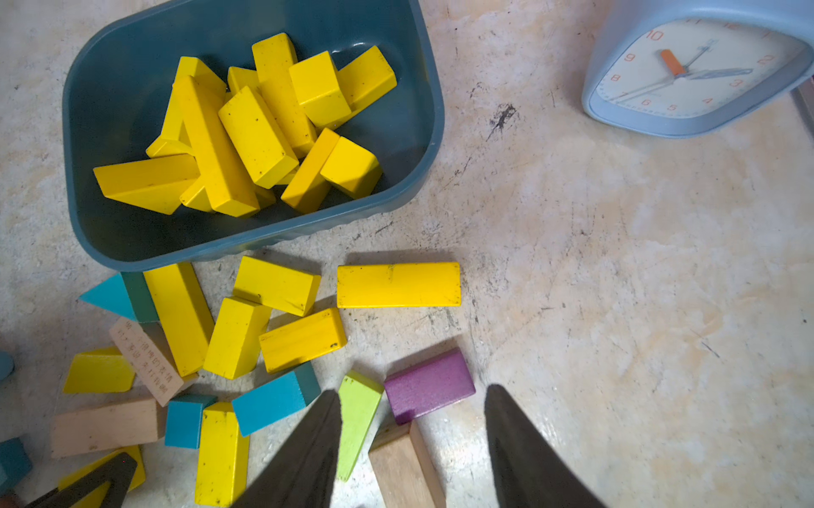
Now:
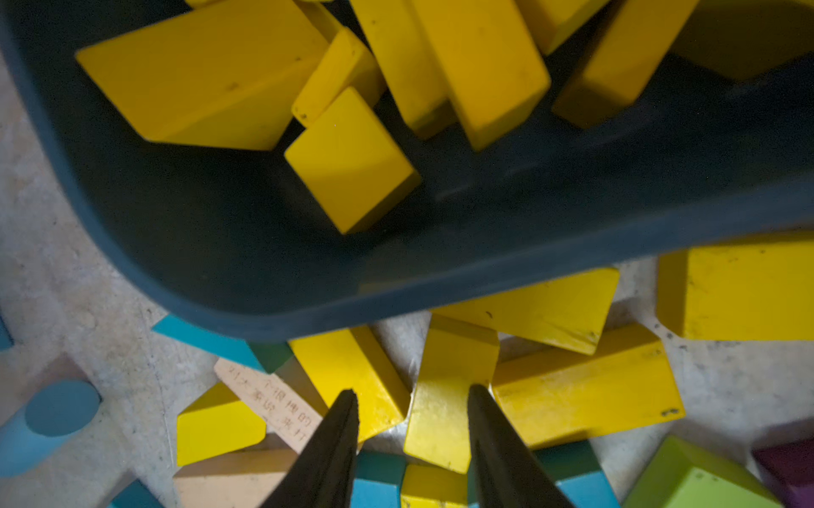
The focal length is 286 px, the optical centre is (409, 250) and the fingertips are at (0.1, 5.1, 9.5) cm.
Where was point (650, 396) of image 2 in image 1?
[325, 336]
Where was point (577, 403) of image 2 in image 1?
[294, 343]
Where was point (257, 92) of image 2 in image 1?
[162, 188]
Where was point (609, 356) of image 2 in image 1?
[309, 316]
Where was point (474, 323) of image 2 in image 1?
[252, 300]
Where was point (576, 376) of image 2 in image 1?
[294, 327]
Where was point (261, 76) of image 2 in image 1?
[165, 184]
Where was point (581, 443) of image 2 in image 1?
[296, 367]
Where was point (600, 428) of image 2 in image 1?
[304, 357]
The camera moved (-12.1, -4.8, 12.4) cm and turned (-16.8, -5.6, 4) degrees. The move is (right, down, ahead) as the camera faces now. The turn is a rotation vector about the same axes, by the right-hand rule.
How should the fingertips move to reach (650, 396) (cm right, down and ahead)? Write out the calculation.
In image 1: (325, 336)
Lens distortion: small
With the camera's turn undone = (325, 336) rotated by (16.8, 5.6, -4) degrees = (361, 253)
Shift in x = 361 - 650 = -289 px
Pixels from centre = 361 - 409 = -48 px
Depth = (focal length * move right - pixels from centre * move ahead) / shift = (286 * (-12.1) - (-48) * 12.4) / (-289) = (-3460.6 - (-595.2)) / (-289) = -2865.4 / (-289) = 9.9 cm
Right of the camera: about 8.4 cm
Down from the camera: about 4.8 cm
From the fingertips = (right, down, depth) - fingertips = (8.4, 4.8, 9.9) - (0.1, 5.1, 9.5) = (8.3, -0.3, 0.4) cm
Between the fingers? no
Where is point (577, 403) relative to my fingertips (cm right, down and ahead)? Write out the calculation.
In image 1: (294, 343)
Lens distortion: small
With the camera's turn undone = (294, 343) rotated by (16.8, 5.6, -4) degrees = (334, 261)
Shift in x = 334 - 577 = -243 px
Pixels from centre = 334 - 409 = -75 px
Depth = (focal length * move right - pixels from centre * move ahead) / shift = (286 * (-12.1) - (-75) * 12.4) / (-243) = (-3460.6 - (-930)) / (-243) = -2530.6 / (-243) = 10.4 cm
Right of the camera: about 6.1 cm
Down from the camera: about 5.2 cm
From the fingertips = (right, down, depth) - fingertips = (6.1, 5.2, 10.4) - (0.1, 5.1, 9.5) = (6.0, 0.1, 0.9) cm
Between the fingers? no
